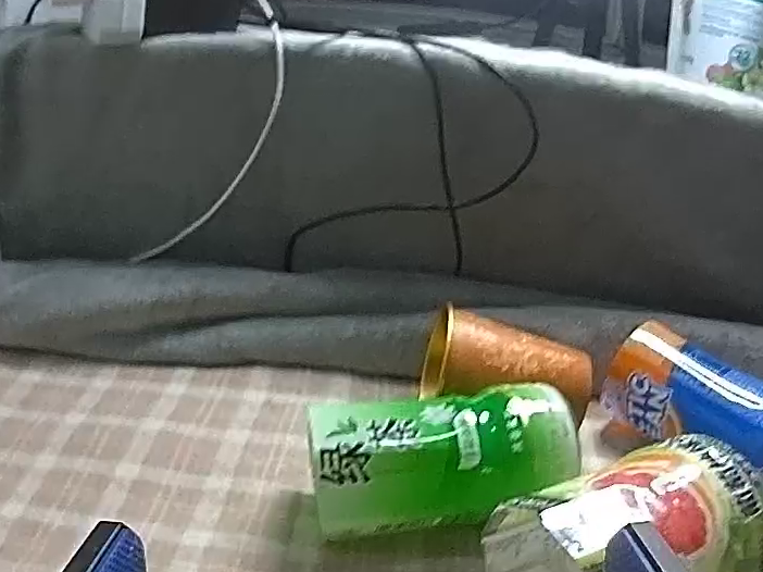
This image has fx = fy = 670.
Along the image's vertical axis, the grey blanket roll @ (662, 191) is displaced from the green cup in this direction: up.
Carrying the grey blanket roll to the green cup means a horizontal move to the left in the frame.
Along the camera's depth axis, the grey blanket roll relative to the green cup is farther.
